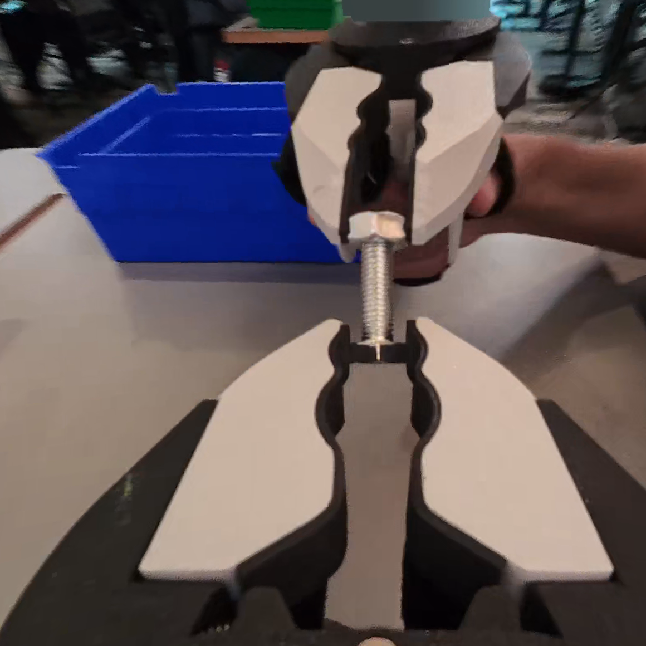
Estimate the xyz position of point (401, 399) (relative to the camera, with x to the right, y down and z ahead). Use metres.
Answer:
(0.054, 0.052, 0.286)

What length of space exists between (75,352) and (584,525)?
1.219 ft

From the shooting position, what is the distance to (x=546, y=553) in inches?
2.29

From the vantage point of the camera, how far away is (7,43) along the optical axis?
3416 millimetres

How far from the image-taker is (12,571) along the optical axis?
23.4 centimetres

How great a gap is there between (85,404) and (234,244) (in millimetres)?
179

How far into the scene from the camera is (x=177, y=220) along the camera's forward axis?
16.12 inches

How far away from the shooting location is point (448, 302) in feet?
1.181

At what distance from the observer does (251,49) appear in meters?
1.720

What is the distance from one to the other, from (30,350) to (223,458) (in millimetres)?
348

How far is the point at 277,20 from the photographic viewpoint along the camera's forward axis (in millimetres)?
1581

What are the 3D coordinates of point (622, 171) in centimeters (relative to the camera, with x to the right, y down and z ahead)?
(21.0, -10.4, 29.4)

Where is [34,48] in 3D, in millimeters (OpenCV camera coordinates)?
(-1873, -1801, 3464)

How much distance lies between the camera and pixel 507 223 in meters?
0.291

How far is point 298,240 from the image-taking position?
408 mm
